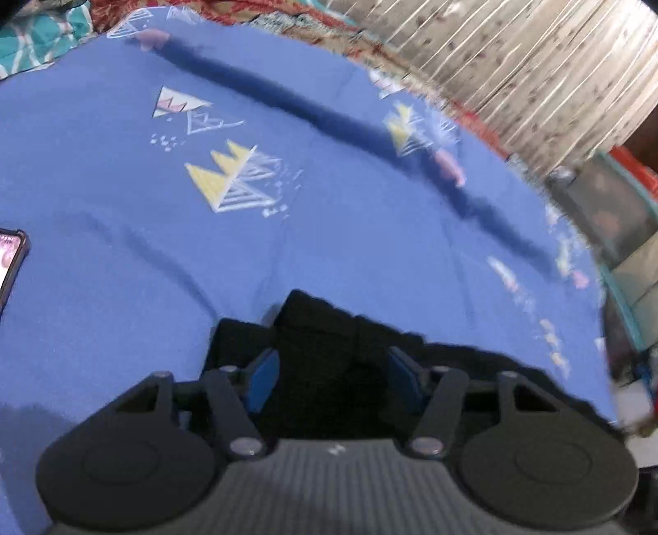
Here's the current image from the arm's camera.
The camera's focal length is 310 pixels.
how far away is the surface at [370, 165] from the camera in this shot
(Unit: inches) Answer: It's 18.1 inches away.
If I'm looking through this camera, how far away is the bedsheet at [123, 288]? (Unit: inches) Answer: The bedsheet at [123, 288] sits about 6.1 inches away.
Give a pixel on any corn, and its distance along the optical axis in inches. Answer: I don't see the corn anywhere in the frame.
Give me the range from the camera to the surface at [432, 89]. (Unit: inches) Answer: Approximately 26.7 inches.
